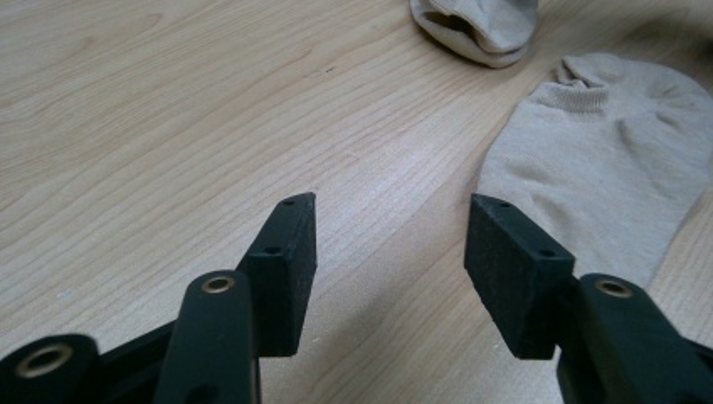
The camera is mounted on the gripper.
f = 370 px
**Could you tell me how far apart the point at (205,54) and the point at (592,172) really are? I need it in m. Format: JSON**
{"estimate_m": 0.218}

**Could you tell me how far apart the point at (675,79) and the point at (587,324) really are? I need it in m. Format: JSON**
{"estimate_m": 0.215}

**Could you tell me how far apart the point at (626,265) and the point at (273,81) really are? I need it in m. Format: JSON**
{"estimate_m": 0.189}

